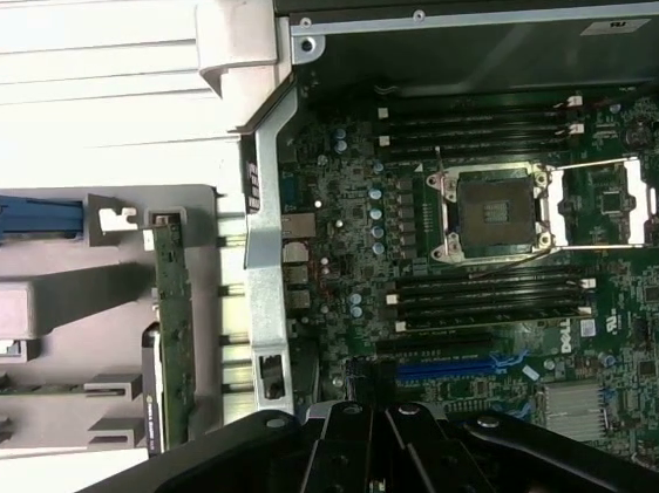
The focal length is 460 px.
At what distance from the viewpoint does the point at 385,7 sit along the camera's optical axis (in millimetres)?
198

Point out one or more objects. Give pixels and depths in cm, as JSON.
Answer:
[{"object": "gpu", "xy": [172, 329], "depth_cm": 31.1}]

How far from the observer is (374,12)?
0.652 ft

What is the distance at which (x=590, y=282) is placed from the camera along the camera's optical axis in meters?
0.331

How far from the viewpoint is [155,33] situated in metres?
0.364

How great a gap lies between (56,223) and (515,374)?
344 mm

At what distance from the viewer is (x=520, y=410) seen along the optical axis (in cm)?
35.2

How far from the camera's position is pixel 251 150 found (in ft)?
0.713

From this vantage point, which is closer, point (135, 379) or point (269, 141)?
point (269, 141)

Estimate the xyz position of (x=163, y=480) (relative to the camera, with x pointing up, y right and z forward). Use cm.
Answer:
(-4.1, -2.9, 8.1)

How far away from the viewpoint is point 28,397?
0.373 metres

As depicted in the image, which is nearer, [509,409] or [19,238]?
[19,238]

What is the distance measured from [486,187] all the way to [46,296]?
0.293m

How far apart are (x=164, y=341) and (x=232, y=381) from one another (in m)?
0.099

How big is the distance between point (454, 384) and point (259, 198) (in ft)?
0.749

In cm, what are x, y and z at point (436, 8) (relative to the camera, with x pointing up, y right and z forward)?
(10.5, 4.7, 19.9)

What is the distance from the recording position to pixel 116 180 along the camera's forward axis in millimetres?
372

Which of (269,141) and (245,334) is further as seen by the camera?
(245,334)
